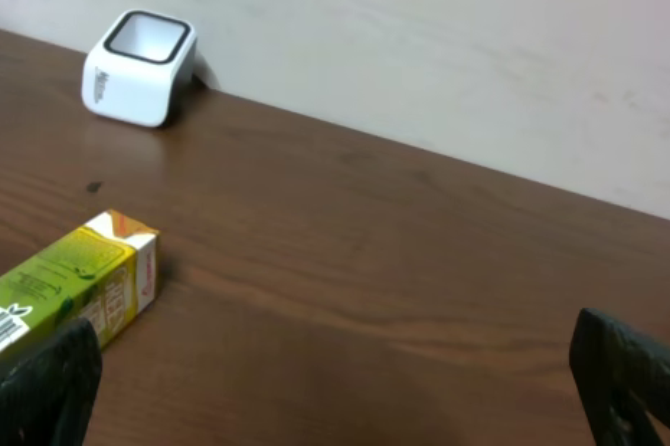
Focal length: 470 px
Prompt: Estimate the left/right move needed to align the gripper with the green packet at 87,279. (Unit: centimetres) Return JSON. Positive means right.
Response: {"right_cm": -11.9}

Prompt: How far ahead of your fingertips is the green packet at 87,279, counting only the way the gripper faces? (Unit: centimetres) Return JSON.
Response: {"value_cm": 11.6}

